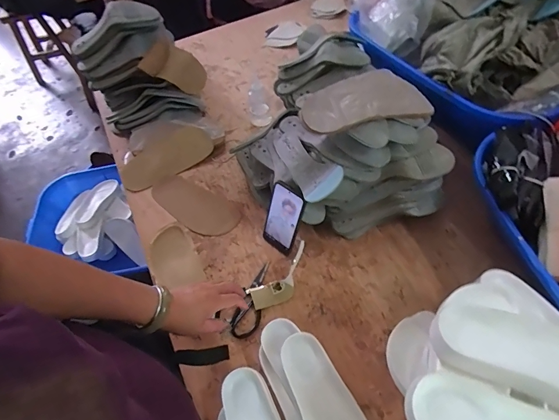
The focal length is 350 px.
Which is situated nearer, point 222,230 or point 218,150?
point 222,230

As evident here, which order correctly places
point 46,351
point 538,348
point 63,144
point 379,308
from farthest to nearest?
point 63,144, point 379,308, point 538,348, point 46,351

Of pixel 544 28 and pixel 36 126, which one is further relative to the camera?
pixel 36 126

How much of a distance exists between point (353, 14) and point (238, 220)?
2.199 ft

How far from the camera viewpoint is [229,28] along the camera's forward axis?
1338mm

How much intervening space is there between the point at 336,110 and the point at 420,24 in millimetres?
485

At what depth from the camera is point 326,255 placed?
78.2 cm

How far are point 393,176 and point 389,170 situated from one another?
1.5 cm

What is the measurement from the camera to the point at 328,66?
0.864 m

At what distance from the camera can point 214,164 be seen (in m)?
0.940

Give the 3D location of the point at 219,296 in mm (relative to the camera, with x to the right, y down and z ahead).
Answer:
(-95, 136, 558)

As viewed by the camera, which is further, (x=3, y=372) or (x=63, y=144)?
(x=63, y=144)

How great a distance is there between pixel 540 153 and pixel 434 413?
480 mm

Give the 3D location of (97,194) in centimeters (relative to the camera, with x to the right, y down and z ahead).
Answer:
(-73.9, -6.2, 143.7)

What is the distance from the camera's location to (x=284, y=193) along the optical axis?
70.6 cm

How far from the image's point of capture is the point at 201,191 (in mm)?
893

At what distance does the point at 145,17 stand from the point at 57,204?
94.1 centimetres

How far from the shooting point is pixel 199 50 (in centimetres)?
124.9

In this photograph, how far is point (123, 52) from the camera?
93.3 cm

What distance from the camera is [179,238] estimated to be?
2.639ft

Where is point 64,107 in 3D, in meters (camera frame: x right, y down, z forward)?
(-1.348, -0.644, 2.224)

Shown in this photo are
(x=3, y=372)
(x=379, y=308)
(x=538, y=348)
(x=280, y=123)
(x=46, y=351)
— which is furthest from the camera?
(x=280, y=123)

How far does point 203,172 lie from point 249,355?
47.4 centimetres
